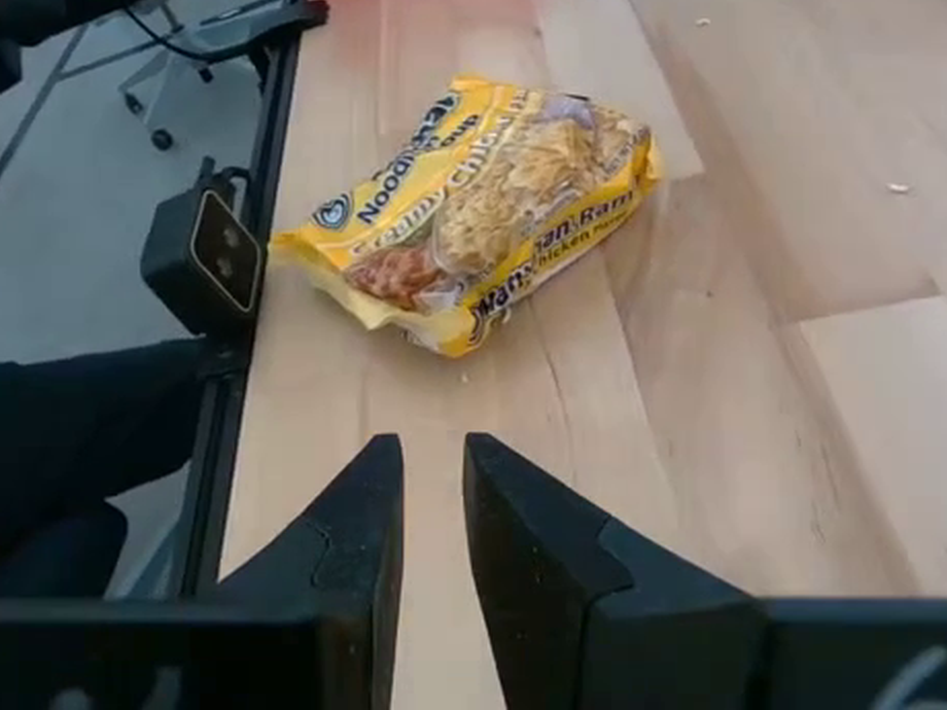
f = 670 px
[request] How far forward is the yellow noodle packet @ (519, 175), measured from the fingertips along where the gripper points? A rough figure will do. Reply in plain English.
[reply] The fingertips would draw level with the yellow noodle packet after a forward move of 15 cm.
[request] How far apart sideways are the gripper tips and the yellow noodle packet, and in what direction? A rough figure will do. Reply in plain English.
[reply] Measured sideways from the fingers, the position of the yellow noodle packet is 4 cm to the right.
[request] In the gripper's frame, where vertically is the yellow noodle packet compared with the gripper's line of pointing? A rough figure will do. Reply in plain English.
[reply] Relative to where the jaws point in the wrist view, the yellow noodle packet is 3 cm up.
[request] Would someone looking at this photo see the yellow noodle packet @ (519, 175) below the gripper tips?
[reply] No.
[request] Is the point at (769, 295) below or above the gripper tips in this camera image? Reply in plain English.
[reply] In the camera image, the point at (769, 295) is above the gripper tips.
